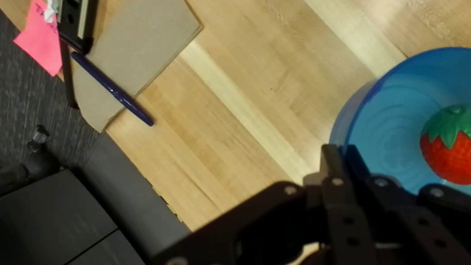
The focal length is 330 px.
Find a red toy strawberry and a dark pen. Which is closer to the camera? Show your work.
Red toy strawberry: pixel (466, 158), depth: about 18.2 cm
Dark pen: pixel (113, 88), depth: about 40.7 cm
Depths: 18.2 < 40.7
Closer: red toy strawberry
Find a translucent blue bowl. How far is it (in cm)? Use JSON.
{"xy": [461, 65], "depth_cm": 17.8}
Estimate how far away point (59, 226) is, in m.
1.484
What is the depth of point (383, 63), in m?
0.271
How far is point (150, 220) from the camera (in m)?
1.677
